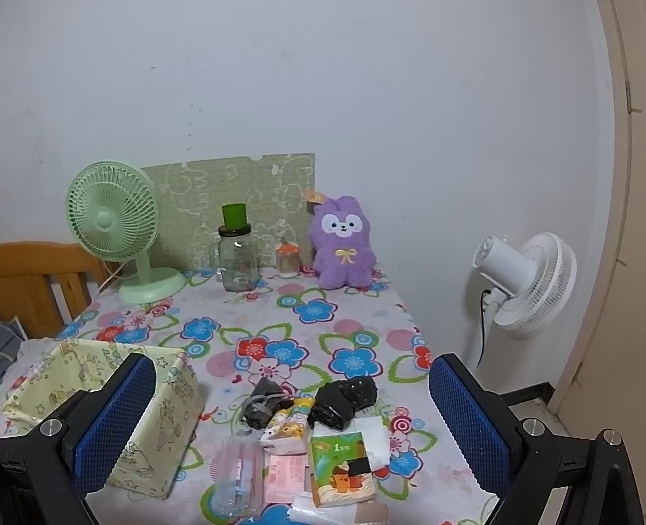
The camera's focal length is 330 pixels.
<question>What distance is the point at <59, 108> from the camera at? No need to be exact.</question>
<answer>Approximately 0.61 meters</answer>
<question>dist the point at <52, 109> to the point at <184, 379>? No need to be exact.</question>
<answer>Approximately 0.86 meters</answer>
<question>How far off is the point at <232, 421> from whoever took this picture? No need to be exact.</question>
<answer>Approximately 0.36 meters</answer>
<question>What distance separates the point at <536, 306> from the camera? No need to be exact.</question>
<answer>Approximately 0.63 meters</answer>
